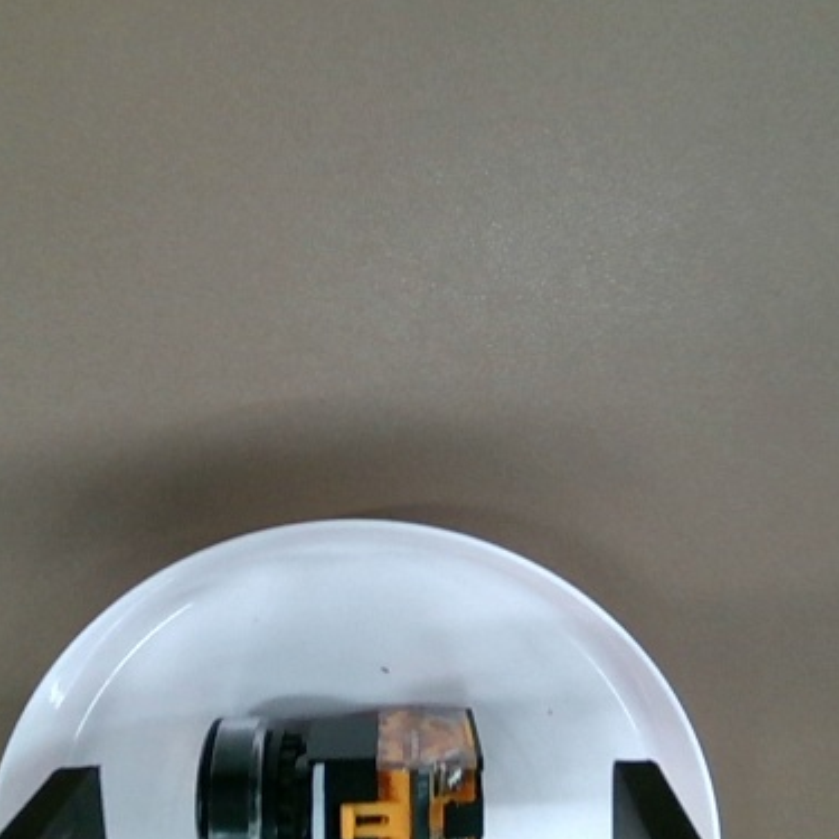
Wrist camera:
Question: need to line up on the orange switch at (343, 795), how much each way
a: 0.5 centimetres to the left; 2.1 centimetres up
b: 0.5 centimetres to the left; 2.1 centimetres down
Answer: b: 0.5 centimetres to the left; 2.1 centimetres down

Question: How far into the scene is the orange switch at (343, 795), counting from the camera?
a: 34.5 centimetres
b: 20.0 centimetres
c: 59.6 centimetres
d: 11.6 centimetres
Answer: b: 20.0 centimetres

